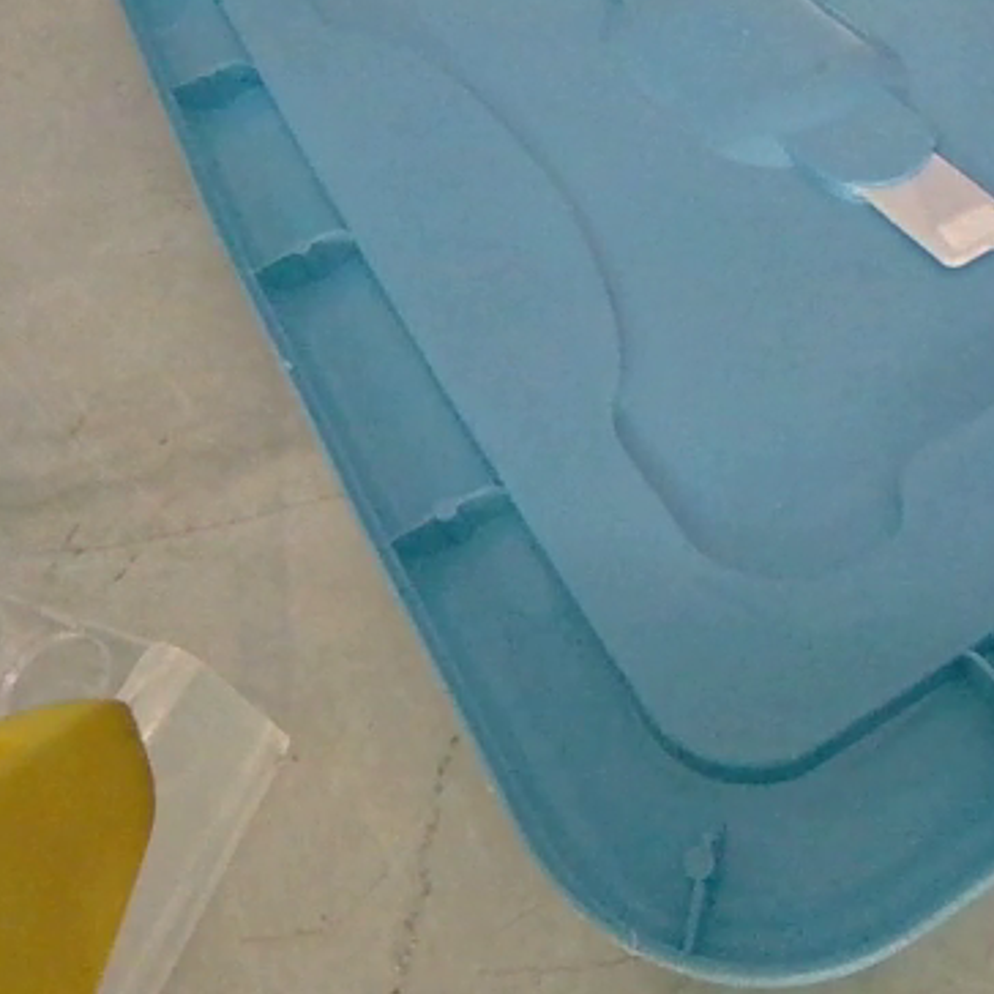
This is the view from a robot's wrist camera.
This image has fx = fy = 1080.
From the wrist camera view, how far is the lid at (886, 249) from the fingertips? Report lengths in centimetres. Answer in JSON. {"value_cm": 13.2}
